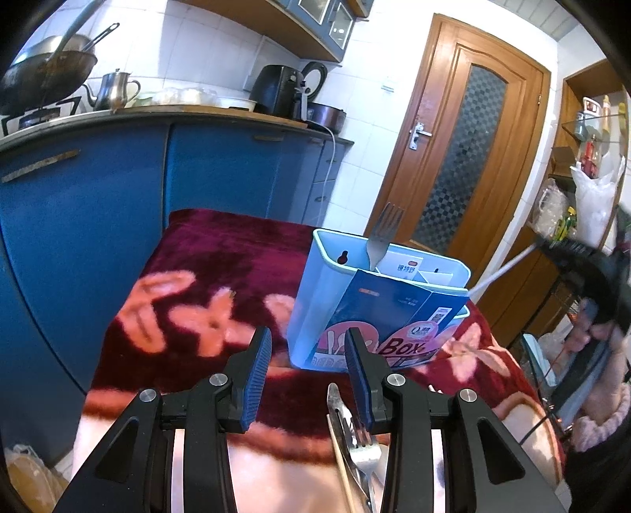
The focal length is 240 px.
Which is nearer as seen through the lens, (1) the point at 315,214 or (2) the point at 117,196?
(2) the point at 117,196

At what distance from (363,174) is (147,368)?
152.6cm

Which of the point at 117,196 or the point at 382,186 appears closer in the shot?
the point at 117,196

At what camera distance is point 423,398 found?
6.4cm

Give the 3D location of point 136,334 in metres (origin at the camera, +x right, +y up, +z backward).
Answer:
(-0.180, -0.067, -0.199)

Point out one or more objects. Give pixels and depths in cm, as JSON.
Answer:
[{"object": "light blue holder", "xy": [315, 299], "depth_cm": 18.3}, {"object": "silver fork", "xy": [380, 240], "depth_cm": 21.8}]

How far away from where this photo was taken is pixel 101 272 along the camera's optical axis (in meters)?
0.366

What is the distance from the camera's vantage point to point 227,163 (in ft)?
1.947

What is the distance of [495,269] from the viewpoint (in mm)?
1222

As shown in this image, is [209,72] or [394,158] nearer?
[209,72]

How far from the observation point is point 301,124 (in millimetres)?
804

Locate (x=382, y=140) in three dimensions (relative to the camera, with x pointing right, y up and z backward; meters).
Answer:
(0.445, 0.792, -1.296)

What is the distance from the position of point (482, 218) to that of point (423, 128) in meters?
0.654

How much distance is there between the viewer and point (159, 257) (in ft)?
0.944

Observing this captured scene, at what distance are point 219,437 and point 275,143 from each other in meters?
0.838

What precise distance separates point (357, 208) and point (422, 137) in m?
0.633

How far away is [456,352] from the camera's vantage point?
0.313 metres

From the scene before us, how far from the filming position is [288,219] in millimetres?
1150
